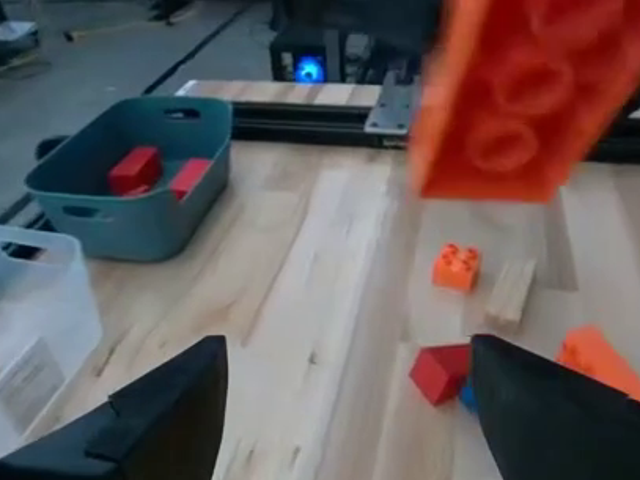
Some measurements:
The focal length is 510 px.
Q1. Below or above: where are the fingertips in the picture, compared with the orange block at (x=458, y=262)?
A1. below

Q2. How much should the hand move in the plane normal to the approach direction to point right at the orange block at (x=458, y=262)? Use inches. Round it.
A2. 5 to the right, 3 down

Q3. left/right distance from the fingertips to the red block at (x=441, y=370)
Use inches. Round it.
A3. 3 to the right

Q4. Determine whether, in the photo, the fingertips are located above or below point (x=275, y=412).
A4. above

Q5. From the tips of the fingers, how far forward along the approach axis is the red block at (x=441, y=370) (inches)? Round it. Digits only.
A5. 7

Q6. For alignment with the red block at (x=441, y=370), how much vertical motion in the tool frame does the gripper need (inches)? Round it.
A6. 5 down

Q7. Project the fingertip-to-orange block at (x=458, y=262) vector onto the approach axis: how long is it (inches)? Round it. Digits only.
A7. 12

